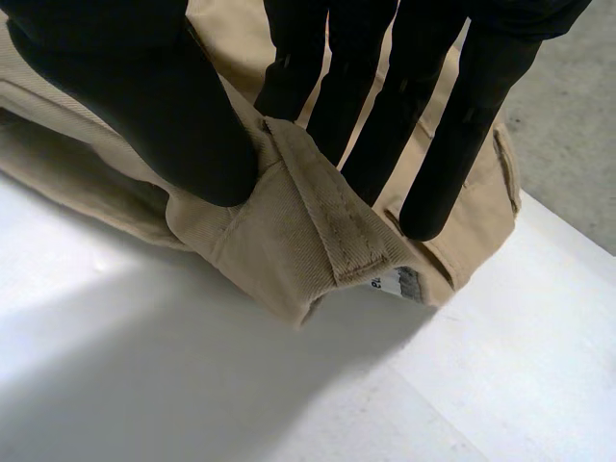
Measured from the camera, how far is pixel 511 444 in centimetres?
17.4

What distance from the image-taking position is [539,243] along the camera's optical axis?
1.355 ft

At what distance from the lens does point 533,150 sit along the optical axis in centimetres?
59.0

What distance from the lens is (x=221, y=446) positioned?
4.59 inches

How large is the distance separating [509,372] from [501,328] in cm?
3.5

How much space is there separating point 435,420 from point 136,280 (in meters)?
0.138

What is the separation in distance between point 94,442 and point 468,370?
6.75 inches

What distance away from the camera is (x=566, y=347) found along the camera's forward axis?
0.263 metres

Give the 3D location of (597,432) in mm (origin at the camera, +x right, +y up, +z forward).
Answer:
(164, -115, 211)

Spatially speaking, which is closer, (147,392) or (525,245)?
(147,392)

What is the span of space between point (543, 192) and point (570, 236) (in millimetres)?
98

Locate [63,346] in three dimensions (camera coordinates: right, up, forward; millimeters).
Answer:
(-76, -38, 118)

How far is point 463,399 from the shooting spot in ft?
0.589

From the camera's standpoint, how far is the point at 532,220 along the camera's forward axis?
48.3 centimetres

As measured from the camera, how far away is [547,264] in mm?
373

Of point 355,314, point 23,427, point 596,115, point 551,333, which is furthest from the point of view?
point 596,115

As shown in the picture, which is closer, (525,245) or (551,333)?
(551,333)
